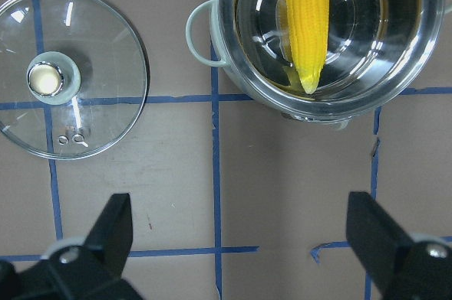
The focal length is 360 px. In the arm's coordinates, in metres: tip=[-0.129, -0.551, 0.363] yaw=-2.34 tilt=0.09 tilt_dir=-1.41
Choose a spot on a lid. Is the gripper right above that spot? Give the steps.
Lid: pixel (107, 70)
Going straight down, the gripper lands at: (212, 109)
Offset right in the picture ~ -0.148 m
Offset up in the picture ~ 0.057 m
Picture right, in the arm's axes = (cos(yaw), sin(yaw)) = (cos(-2.34), sin(-2.34)) = (-0.696, -0.718)
Picture up, in the arm's axes = (-sin(yaw), cos(yaw)) = (0.718, -0.696)
Move = offset right * picture right + offset up * picture up = -0.148 * (-0.696, -0.718) + 0.057 * (0.718, -0.696) = (0.144, 0.067) m
Target = tip + move = (-0.129, -0.551) + (0.144, 0.067) = (0.015, -0.484) m
Length of the move = sqrt(0.144**2 + 0.067**2) = 0.159 m
Lined up (within 0.02 m)? 0.159 >= 0.02, so no
